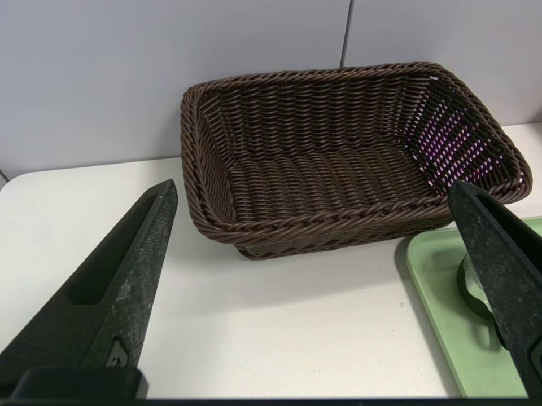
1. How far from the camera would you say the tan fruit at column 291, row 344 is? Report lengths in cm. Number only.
can't see any tan fruit
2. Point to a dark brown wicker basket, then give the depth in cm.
column 352, row 157, 44.7 cm
